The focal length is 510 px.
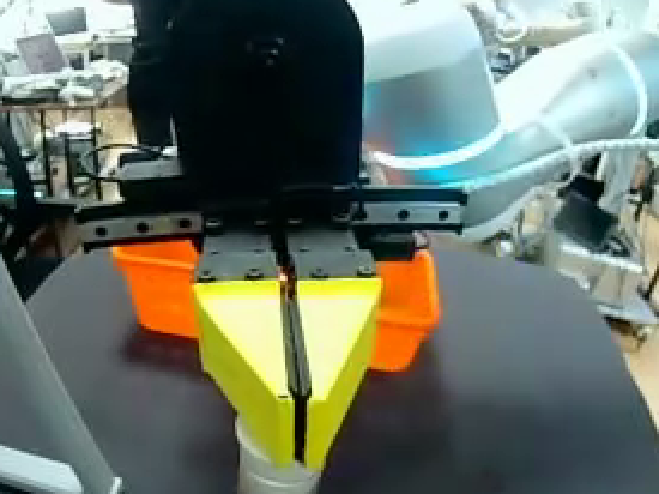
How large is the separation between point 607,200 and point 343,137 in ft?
8.14

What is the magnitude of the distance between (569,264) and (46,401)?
212.7cm

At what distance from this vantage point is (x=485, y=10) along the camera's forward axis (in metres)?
1.49

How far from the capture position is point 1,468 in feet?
0.92

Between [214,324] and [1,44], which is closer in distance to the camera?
[214,324]

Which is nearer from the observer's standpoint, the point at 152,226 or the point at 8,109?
the point at 152,226

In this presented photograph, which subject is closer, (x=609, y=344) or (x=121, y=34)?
(x=609, y=344)

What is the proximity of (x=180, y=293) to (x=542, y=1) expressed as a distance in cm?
535.4

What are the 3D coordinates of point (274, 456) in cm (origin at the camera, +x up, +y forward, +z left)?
(-4.3, 9.8, 1.1)

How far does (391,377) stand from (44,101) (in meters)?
1.68

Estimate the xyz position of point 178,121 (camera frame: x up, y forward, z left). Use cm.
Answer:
(4.5, 16.6, 5.0)

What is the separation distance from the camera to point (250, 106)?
0.17m

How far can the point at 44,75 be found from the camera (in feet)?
5.70

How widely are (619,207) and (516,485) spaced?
7.507 feet

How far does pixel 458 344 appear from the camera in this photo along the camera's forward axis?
51.6cm

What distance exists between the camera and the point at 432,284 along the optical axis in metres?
0.48

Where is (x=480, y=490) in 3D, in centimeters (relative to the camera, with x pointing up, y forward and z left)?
(-18.0, 34.8, -12.2)

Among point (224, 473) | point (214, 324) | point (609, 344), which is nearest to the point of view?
point (214, 324)

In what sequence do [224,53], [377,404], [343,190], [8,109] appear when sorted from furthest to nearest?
[8,109], [377,404], [343,190], [224,53]

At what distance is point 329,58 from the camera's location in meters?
0.17

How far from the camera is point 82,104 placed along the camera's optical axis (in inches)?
63.83

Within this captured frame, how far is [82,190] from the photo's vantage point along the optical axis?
2535mm

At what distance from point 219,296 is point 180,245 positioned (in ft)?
1.48
